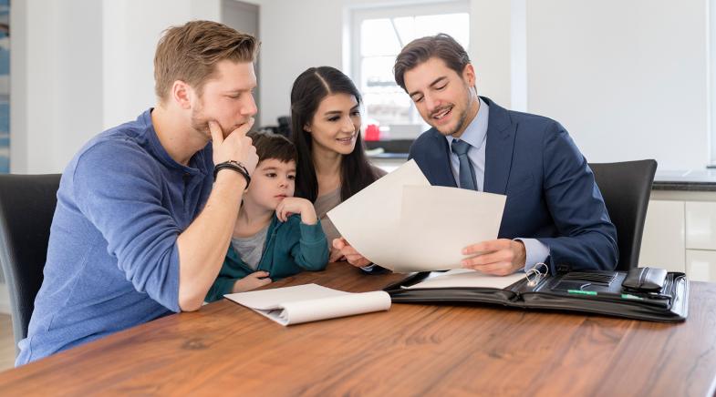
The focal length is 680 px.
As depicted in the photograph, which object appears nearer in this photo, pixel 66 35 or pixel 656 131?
pixel 66 35

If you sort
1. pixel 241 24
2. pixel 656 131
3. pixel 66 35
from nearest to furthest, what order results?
pixel 66 35
pixel 656 131
pixel 241 24

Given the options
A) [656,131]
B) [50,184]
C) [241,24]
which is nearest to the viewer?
[50,184]

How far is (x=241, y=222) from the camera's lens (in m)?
1.88

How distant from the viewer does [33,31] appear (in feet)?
12.6

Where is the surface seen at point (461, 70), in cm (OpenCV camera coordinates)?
(29, -36, 190)

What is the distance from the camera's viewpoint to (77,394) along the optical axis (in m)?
0.83

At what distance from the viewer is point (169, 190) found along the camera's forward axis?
4.73 feet

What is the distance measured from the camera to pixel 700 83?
14.2 ft

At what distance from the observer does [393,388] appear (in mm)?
831

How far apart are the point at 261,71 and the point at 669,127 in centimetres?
348

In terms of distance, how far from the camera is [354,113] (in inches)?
86.0

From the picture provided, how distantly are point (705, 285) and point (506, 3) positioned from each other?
1.67m

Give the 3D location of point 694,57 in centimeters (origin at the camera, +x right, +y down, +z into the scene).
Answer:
(215, -90, 434)

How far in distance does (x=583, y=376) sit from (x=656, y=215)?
5.71ft

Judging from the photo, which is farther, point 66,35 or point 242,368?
point 66,35

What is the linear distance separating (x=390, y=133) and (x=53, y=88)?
8.84 feet

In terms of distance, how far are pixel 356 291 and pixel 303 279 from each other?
190 millimetres

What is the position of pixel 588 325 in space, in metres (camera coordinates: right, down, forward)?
(0.37, 0.21, 1.10)

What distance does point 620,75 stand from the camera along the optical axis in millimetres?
4594

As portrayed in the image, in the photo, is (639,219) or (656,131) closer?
(639,219)

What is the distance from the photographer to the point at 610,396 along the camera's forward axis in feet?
2.61

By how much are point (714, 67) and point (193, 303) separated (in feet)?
13.7
